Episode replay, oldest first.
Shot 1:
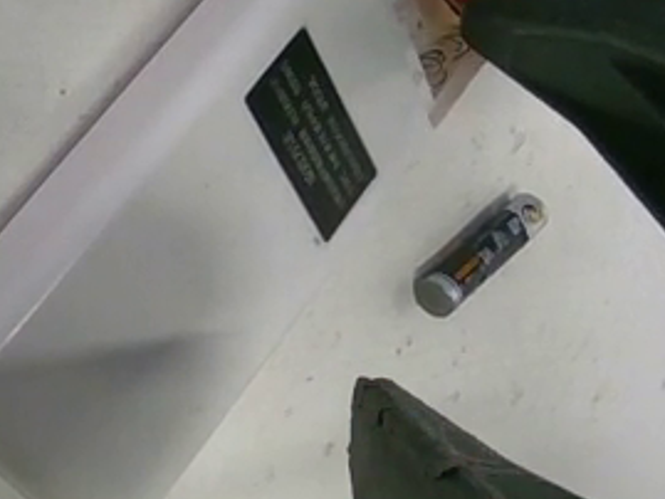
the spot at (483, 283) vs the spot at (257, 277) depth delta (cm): 8.2
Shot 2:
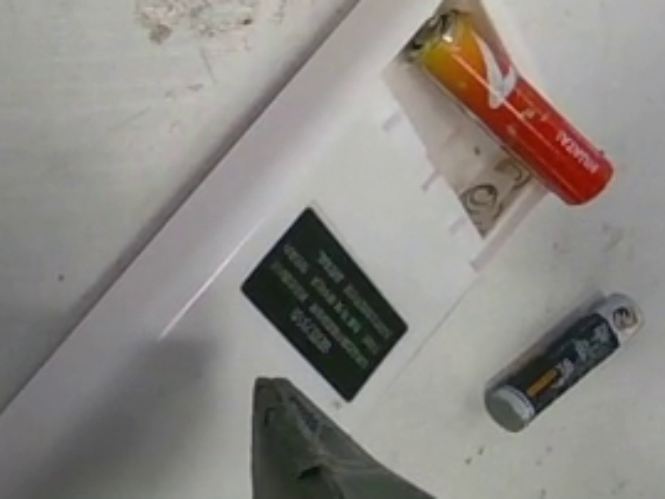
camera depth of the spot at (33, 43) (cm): 14.6
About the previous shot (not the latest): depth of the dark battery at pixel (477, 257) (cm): 25.7
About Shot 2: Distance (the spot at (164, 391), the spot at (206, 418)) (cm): 1.0
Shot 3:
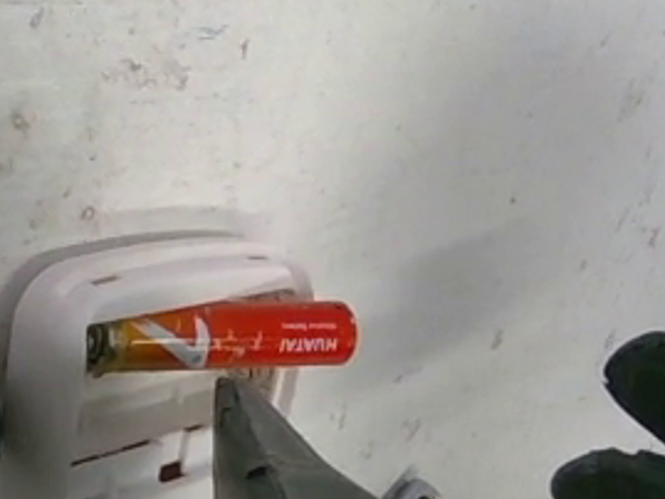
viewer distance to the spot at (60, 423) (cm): 14.3
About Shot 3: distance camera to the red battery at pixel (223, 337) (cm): 15.6
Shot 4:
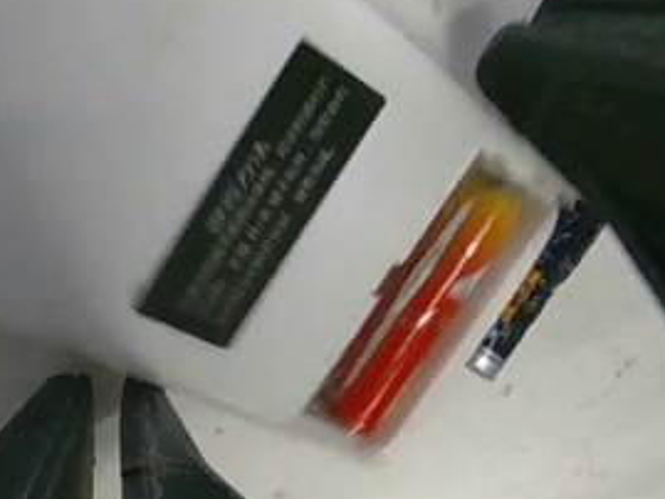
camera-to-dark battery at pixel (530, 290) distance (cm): 18.6
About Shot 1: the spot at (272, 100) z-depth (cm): 17.1
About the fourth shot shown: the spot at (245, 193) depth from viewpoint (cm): 12.7
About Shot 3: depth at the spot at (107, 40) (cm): 14.7
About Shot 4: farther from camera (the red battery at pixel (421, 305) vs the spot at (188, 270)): red battery at pixel (421, 305)
